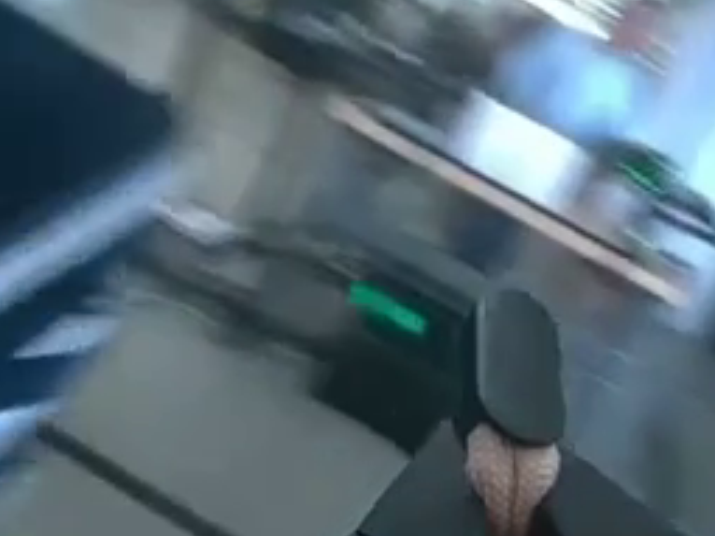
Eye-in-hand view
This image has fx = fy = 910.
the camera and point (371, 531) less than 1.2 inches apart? No.
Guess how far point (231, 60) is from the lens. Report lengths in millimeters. ~3352 millimeters.
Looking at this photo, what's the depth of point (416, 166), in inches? ~120.4 inches.
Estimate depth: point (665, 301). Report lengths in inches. ~109.9 inches.
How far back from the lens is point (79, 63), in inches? ~18.1 inches.
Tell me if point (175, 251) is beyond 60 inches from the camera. Yes.
